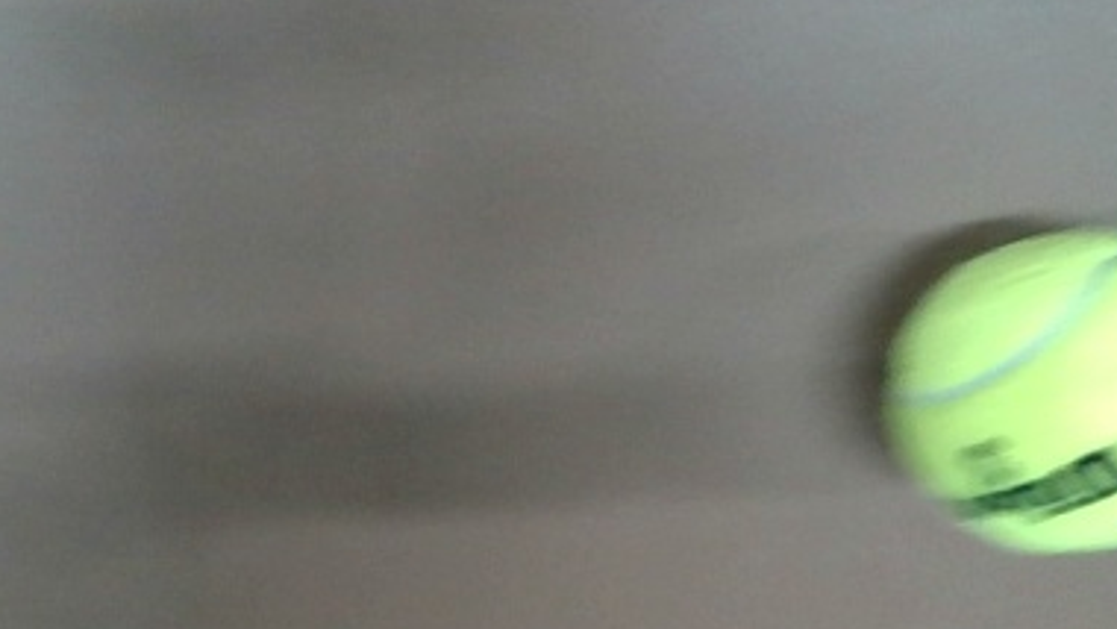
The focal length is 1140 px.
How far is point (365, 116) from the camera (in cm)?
26.5
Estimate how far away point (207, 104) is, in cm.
26.8
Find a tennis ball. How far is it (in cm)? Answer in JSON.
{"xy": [1080, 377], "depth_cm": 21.1}
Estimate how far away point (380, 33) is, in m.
0.257
